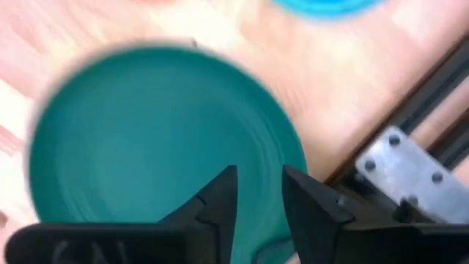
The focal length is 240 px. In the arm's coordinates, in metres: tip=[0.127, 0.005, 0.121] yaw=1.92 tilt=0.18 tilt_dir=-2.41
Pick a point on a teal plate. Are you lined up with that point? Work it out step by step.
Teal plate: pixel (158, 116)
Going straight down, the gripper lands at: (255, 128)
Error right in the image ≈ -0.095 m
Error up in the image ≈ 0.010 m
Image right, in the arm's axes = (cos(yaw), sin(yaw)) = (cos(1.92), sin(1.92)) = (-0.342, 0.940)
Image up, in the arm's axes = (-sin(yaw), cos(yaw)) = (-0.940, -0.342)
Move = error right * image right + error up * image up = -0.095 * (-0.342, 0.940) + 0.010 * (-0.940, -0.342) = (0.023, -0.093) m
Goal = tip + move = (0.127, 0.005) + (0.023, -0.093) = (0.150, -0.088) m
Distance to move = sqrt(0.023^2 + (-0.093)^2) = 0.096 m
Lined up (within 0.02 m)? 0.096 >= 0.02, so no
